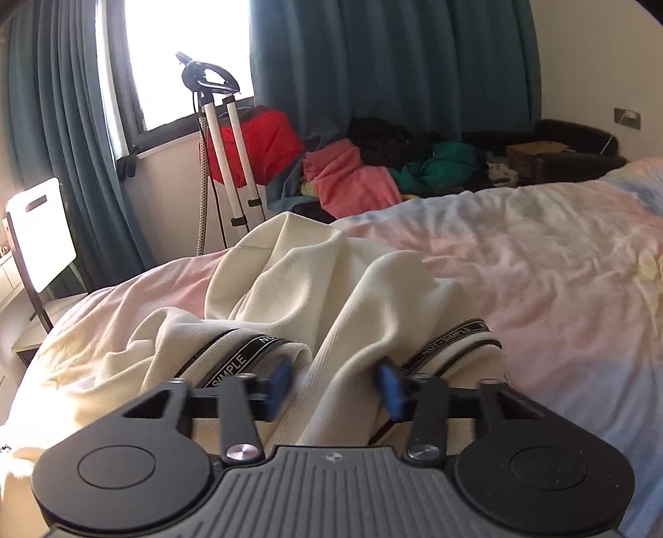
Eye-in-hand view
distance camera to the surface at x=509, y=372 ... 21.2 centimeters
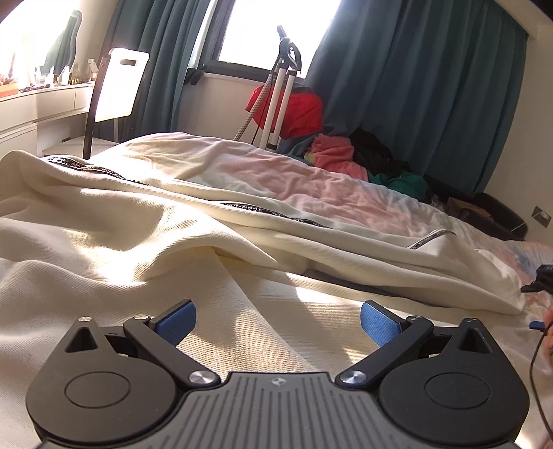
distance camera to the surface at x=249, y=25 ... 128.2 centimeters
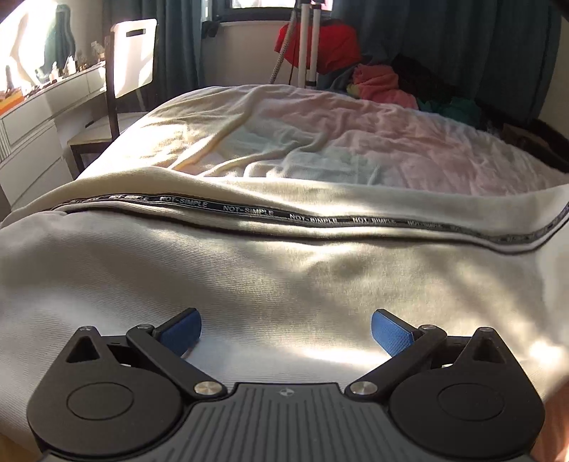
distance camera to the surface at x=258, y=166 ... 30.3 centimeters
